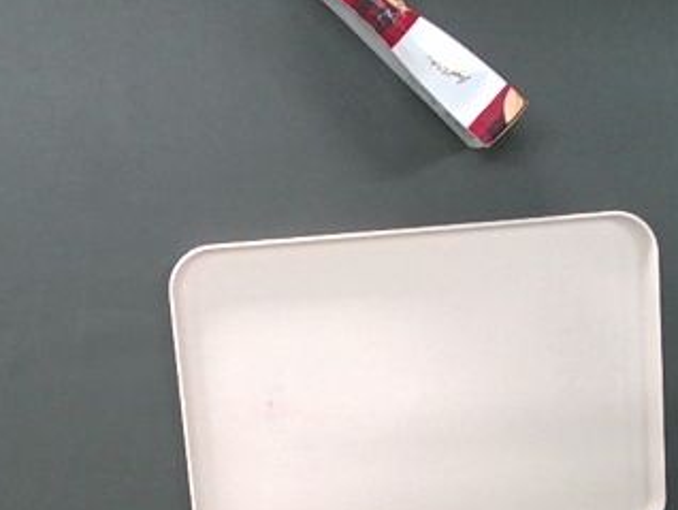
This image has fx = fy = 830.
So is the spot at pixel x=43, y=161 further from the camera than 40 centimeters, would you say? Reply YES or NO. YES.
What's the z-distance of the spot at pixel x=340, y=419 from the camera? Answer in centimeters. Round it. 65 centimeters.
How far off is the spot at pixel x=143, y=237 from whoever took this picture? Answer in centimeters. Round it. 64 centimeters.
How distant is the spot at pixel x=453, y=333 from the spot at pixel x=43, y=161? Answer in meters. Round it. 0.34 meters.
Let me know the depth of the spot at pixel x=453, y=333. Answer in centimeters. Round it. 65 centimeters.
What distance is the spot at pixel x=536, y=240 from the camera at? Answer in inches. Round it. 26 inches.
